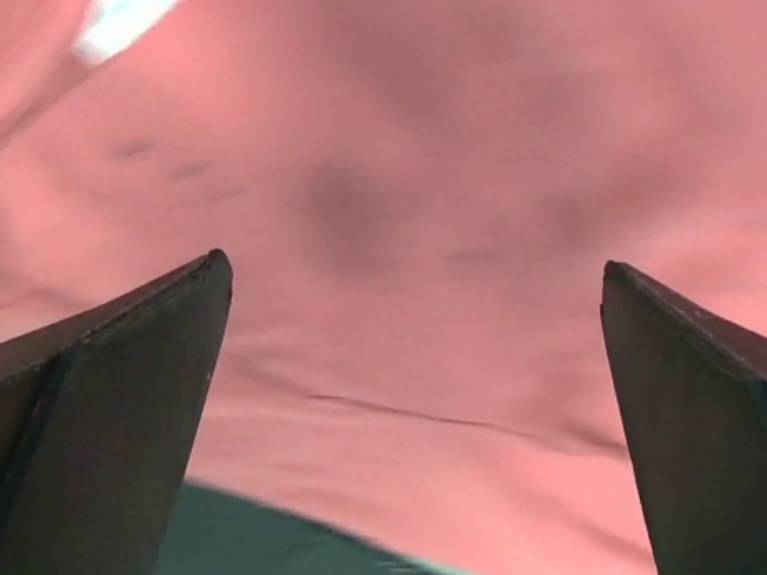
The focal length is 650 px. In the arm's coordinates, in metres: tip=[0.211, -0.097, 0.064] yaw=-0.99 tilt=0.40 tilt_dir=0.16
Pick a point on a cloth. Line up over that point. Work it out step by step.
Cloth: pixel (491, 47)
Spot straight below the gripper: (390, 165)
Gap right in the image ≈ 0.029 m
Gap up in the image ≈ 0.036 m
Image right, in the arm's axes = (cos(yaw), sin(yaw)) = (cos(-0.99), sin(-0.99)) = (0.549, -0.836)
Image up, in the arm's axes = (-sin(yaw), cos(yaw)) = (0.836, 0.549)
Move = gap right × image right + gap up × image up = 0.029 × (0.549, -0.836) + 0.036 × (0.836, 0.549) = (0.046, -0.004) m
Target = tip + move = (0.211, -0.097) + (0.046, -0.004) = (0.257, -0.101) m
Length of the move = √(0.046² + (-0.004)²) = 0.046 m
Lined up before the move (within 0.02 m)? 0.046 ≥ 0.02, so no
